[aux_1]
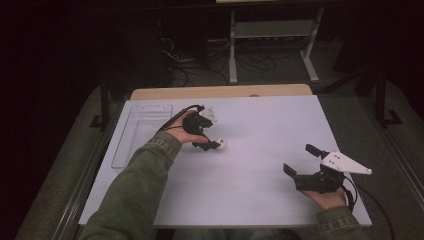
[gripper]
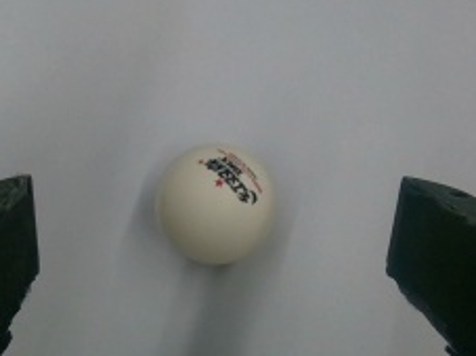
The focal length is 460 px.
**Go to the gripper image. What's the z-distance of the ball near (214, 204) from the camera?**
The camera is 14.2 cm from the ball near (214, 204).

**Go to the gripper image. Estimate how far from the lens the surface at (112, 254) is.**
Approximately 17.7 cm.

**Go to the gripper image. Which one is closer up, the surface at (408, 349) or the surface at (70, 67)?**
The surface at (408, 349) is closer to the camera.

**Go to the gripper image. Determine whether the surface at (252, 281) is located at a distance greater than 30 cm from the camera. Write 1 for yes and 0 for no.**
0

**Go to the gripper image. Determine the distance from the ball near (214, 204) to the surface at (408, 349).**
Looks like 8.9 cm.

